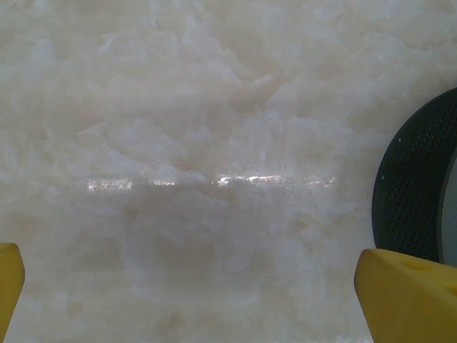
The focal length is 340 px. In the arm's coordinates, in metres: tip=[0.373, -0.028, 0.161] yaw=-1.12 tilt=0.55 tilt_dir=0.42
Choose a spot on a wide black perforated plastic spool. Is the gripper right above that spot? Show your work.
Wide black perforated plastic spool: pixel (415, 163)
Where the gripper would land: (184, 207)
Offset right in the picture ~ 0.156 m
Offset up in the picture ~ 0.032 m
Picture right, in the arm's axes = (cos(yaw), sin(yaw)) = (cos(-1.12), sin(-1.12)) = (0.436, -0.900)
Picture up, in the arm's axes = (-sin(yaw), cos(yaw)) = (0.900, 0.436)
Move = offset right * picture right + offset up * picture up = 0.156 * (0.436, -0.900) + 0.032 * (0.900, 0.436) = (0.097, -0.126) m
New position = tip + move = (0.373, -0.028) + (0.097, -0.126) = (0.470, -0.154) m
Length of the move = sqrt(0.097**2 + (-0.126)**2) = 0.159 m
Lined up (within 0.02 m)? 0.159 >= 0.02, so no
